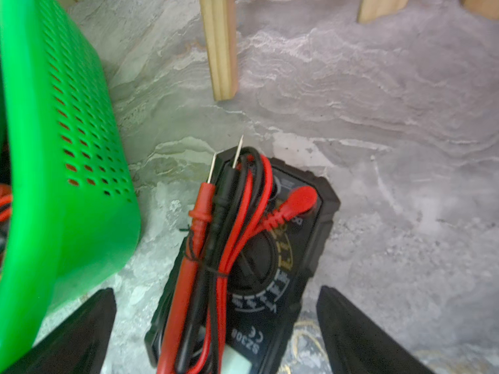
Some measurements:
lateral/vertical alignment correction for the green basket seen at 76,221
Options: left 6 cm and down 3 cm | left 6 cm and up 3 cm | right 6 cm and up 3 cm | right 6 cm and down 3 cm
Answer:
left 6 cm and up 3 cm
